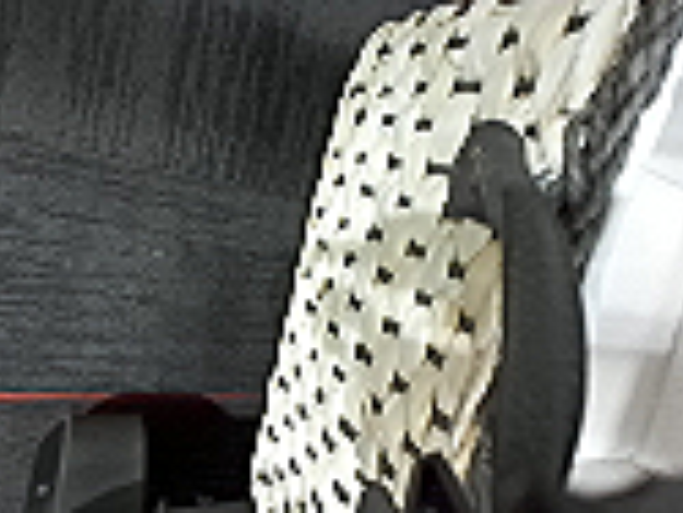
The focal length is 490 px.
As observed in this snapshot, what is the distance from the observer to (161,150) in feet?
1.302

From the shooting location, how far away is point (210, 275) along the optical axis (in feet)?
1.403

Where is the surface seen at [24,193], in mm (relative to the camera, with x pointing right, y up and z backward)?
(-226, 45, -361)

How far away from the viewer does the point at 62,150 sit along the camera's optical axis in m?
0.368

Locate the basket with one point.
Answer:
(374,308)

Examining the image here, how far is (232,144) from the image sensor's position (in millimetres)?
420

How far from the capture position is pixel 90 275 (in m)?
0.387

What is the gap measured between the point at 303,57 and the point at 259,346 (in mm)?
263

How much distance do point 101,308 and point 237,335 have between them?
113 mm

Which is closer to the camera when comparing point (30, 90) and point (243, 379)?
point (30, 90)

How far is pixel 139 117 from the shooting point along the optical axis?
15.22 inches

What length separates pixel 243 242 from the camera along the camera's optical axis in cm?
43.6

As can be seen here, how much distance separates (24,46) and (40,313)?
0.190m

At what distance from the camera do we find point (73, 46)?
36.2 cm

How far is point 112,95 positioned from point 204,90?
0.069m

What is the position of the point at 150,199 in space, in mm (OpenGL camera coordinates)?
(-152, 46, -398)
